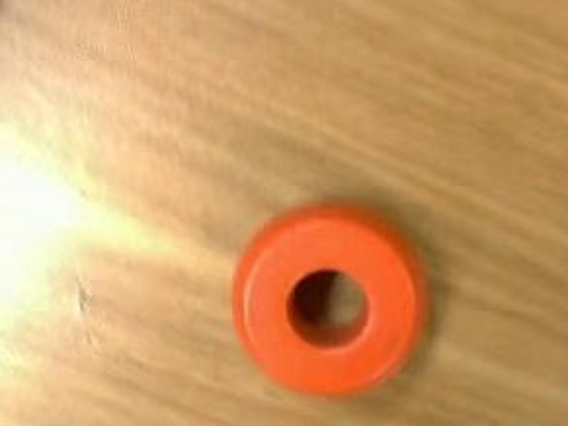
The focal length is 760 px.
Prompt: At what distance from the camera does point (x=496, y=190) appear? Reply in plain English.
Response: Along the camera's viewing axis, point (x=496, y=190) is 0.18 metres out.

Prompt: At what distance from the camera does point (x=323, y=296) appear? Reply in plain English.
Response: Along the camera's viewing axis, point (x=323, y=296) is 0.18 metres out.

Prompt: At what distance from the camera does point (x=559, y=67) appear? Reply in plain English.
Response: Along the camera's viewing axis, point (x=559, y=67) is 0.17 metres out.

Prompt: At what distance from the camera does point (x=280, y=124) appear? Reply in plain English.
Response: Along the camera's viewing axis, point (x=280, y=124) is 0.18 metres out.

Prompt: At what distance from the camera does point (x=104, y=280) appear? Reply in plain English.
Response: Along the camera's viewing axis, point (x=104, y=280) is 0.19 metres out.

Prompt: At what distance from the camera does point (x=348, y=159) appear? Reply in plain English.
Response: Along the camera's viewing axis, point (x=348, y=159) is 0.18 metres out.

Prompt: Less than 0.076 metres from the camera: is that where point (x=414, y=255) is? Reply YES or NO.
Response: NO

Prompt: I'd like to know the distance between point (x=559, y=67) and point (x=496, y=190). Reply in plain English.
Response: The distance of point (x=559, y=67) from point (x=496, y=190) is about 0.03 metres.

